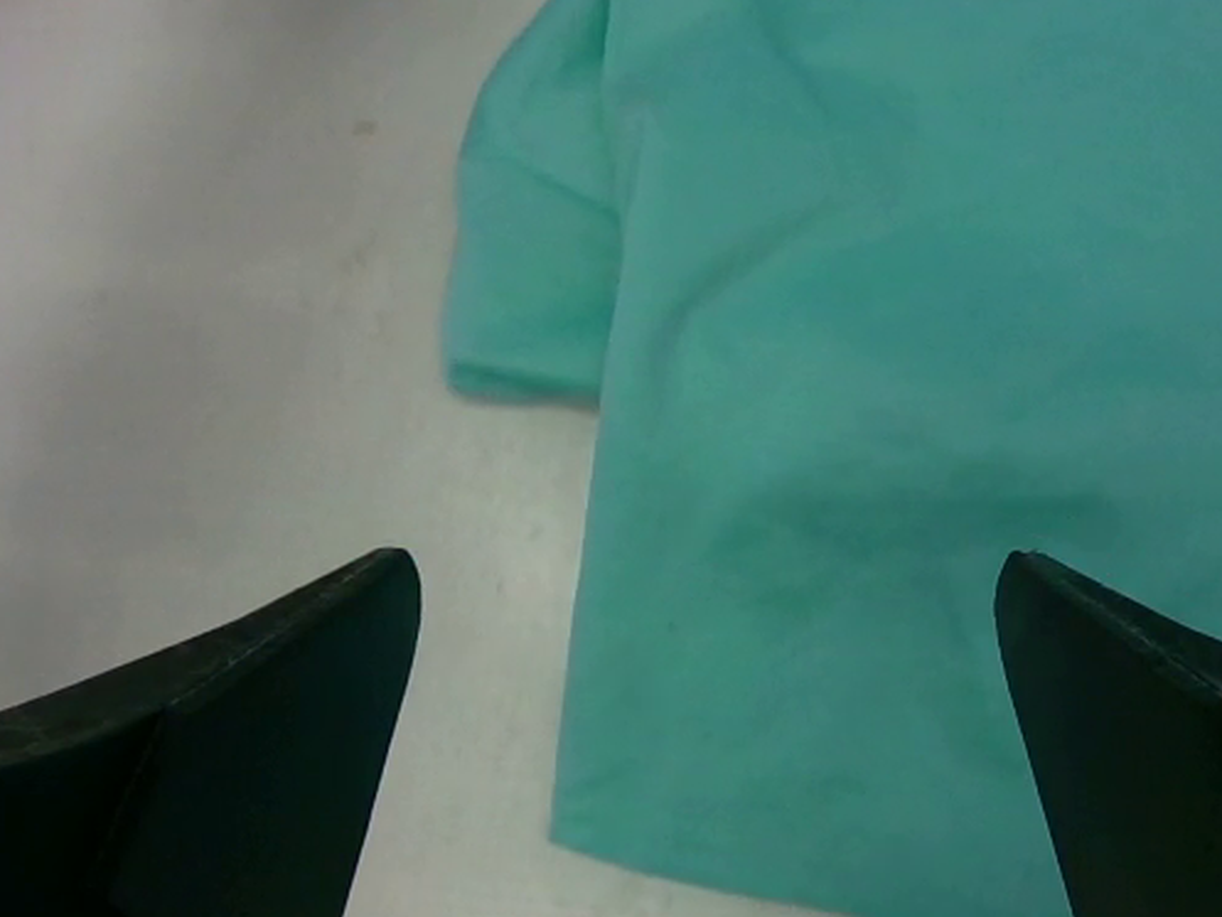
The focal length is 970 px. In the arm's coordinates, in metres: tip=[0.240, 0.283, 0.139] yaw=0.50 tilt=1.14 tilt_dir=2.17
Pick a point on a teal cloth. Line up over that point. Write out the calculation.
Teal cloth: pixel (962, 207)
Going straight down, the gripper lands at: (798, 625)
Gap right in the image ≈ 0.057 m
Gap up in the image ≈ 0.136 m
Image right, in the arm's axes = (cos(yaw), sin(yaw)) = (cos(0.50), sin(0.50)) = (0.878, 0.479)
Image up, in the arm's axes = (-sin(yaw), cos(yaw)) = (-0.479, 0.878)
Move = gap right * image right + gap up * image up = 0.057 * (0.878, 0.479) + 0.136 * (-0.479, 0.878) = (-0.015, 0.147) m
Target = tip + move = (0.240, 0.283) + (-0.015, 0.147) = (0.225, 0.430) m
Distance to move = sqrt((-0.015)^2 + 0.147^2) = 0.148 m
Lined up before the move (within 0.02 m)? 0.148 >= 0.02, so no
